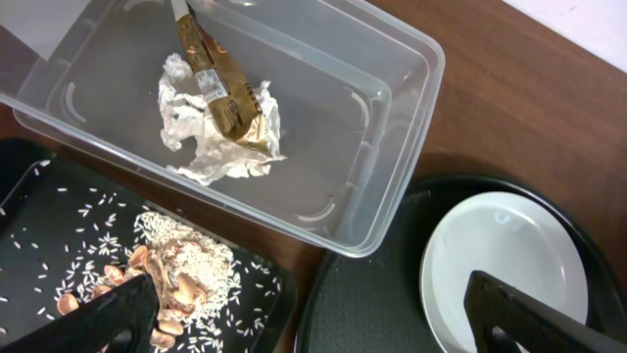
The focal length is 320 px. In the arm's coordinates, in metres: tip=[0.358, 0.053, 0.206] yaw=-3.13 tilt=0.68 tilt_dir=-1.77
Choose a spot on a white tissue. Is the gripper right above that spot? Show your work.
White tissue: pixel (225, 158)
Spot straight below the gripper: (274, 258)
Offset right in the image ≈ -0.045 m
Offset up in the image ≈ 0.083 m
Image right, in the arm's axes = (cos(yaw), sin(yaw)) = (cos(-3.13), sin(-3.13)) = (-1.000, -0.012)
Image up, in the arm's axes = (-sin(yaw), cos(yaw)) = (0.012, -1.000)
Move = offset right · image right + offset up · image up = -0.045 · (-1.000, -0.012) + 0.083 · (0.012, -1.000) = (0.046, -0.082) m
Target = tip + move = (0.358, 0.053) + (0.046, -0.082) = (0.404, -0.029) m
Distance to move = √(0.046² + (-0.082)²) = 0.094 m
Lined up (within 0.02 m)? 0.094 ≥ 0.02, so no
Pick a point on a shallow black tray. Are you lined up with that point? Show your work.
Shallow black tray: pixel (362, 315)
Spot straight below the gripper: (274, 258)
Offset right in the image ≈ 0.087 m
Offset up in the image ≈ -0.054 m
Image right, in the arm's axes = (cos(yaw), sin(yaw)) = (cos(-3.13), sin(-3.13)) = (-1.000, -0.012)
Image up, in the arm's axes = (-sin(yaw), cos(yaw)) = (0.012, -1.000)
Move = offset right · image right + offset up · image up = 0.087 · (-1.000, -0.012) + (-0.054) · (0.012, -1.000) = (-0.088, 0.053) m
Target = tip + move = (0.358, 0.053) + (-0.088, 0.053) = (0.270, 0.106) m
Distance to move = √((-0.088)² + 0.053²) = 0.103 m
Lined up (within 0.02 m)? 0.103 ≥ 0.02, so no
